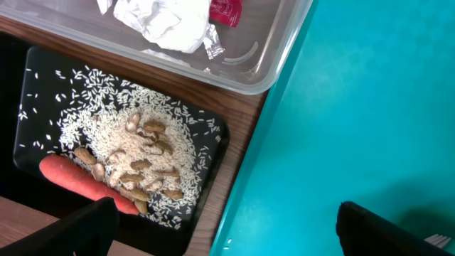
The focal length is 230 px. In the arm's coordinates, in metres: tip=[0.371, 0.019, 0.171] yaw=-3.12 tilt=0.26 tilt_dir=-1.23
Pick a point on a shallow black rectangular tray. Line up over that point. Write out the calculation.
Shallow black rectangular tray: at (25, 188)
Spot straight below the gripper: (240, 126)
Gap right in the image ~ -0.278 m
Gap up in the image ~ -0.088 m
Image right, in the arm's axes = (cos(yaw), sin(yaw)) = (cos(-3.12), sin(-3.12)) = (-1.000, -0.022)
Image up, in the arm's axes = (-sin(yaw), cos(yaw)) = (0.022, -1.000)
Move = gap right * image right + gap up * image up = -0.278 * (-1.000, -0.022) + (-0.088) * (0.022, -1.000) = (0.276, 0.094) m
Goal = tip + move = (0.371, 0.019) + (0.276, 0.094) = (0.647, 0.113) m
Length of the move = sqrt(0.276**2 + 0.094**2) = 0.292 m
Lined up before the move (within 0.02 m)? 0.292 >= 0.02, so no
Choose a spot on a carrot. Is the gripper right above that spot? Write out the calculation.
Carrot: at (60, 171)
Spot straight below the gripper: (240, 126)
Gap right in the image ~ -0.216 m
Gap up in the image ~ -0.057 m
Image right, in the arm's axes = (cos(yaw), sin(yaw)) = (cos(-3.12), sin(-3.12)) = (-1.000, -0.022)
Image up, in the arm's axes = (-sin(yaw), cos(yaw)) = (0.022, -1.000)
Move = gap right * image right + gap up * image up = -0.216 * (-1.000, -0.022) + (-0.057) * (0.022, -1.000) = (0.215, 0.062) m
Goal = tip + move = (0.371, 0.019) + (0.215, 0.062) = (0.586, 0.081) m
Length of the move = sqrt(0.215**2 + 0.062**2) = 0.224 m
Lined up (within 0.02 m)? 0.224 >= 0.02, so no
